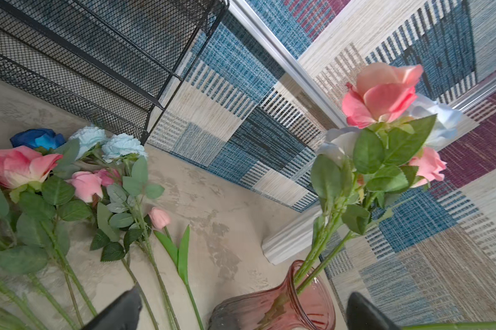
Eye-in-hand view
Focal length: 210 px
the pink bloom at (18, 166) L-R distance from jaws ... 314 mm left
gripper advance needed to reach the pink bloom at (18, 166) ... 211 mm
wrist frame vert delta from the gripper's centerline to the red vase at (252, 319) ... 253 mm down
